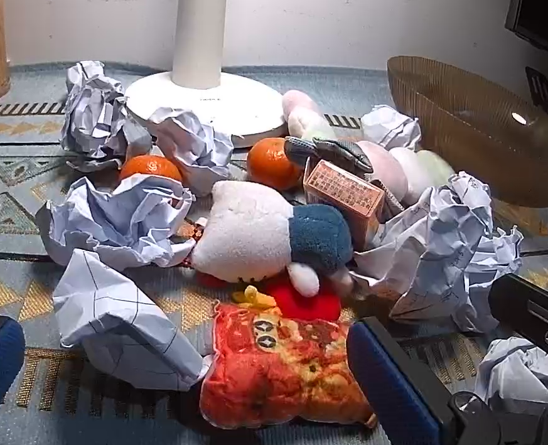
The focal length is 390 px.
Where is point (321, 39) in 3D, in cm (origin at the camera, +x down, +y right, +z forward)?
(-21.9, 6.7, 43.2)

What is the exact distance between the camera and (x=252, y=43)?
419 millimetres

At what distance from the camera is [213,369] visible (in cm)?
13.3

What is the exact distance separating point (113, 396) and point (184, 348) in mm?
51

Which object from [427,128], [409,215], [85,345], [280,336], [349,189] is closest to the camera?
[85,345]

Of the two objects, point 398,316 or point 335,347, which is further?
point 398,316

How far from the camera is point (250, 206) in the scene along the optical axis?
19.2cm

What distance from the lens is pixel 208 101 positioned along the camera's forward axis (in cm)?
33.8

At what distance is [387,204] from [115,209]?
0.15 m

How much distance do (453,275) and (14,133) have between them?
0.34 m

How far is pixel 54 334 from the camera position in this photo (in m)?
0.15

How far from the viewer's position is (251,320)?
149mm

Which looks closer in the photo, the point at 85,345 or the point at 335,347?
the point at 85,345

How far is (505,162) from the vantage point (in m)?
0.27

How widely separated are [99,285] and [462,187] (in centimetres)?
23.1

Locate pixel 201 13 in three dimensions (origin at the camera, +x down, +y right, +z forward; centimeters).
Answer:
(-19.1, -5.8, 31.2)

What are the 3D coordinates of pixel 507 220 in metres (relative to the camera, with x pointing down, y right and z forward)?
(0.001, 0.225, 0.319)

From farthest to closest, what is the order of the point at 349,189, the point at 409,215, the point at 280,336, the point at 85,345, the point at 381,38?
1. the point at 381,38
2. the point at 349,189
3. the point at 409,215
4. the point at 280,336
5. the point at 85,345

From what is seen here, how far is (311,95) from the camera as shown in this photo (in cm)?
44.1

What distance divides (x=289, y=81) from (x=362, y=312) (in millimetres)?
326

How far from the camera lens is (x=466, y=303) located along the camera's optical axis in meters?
0.20

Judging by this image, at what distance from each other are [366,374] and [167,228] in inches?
4.97
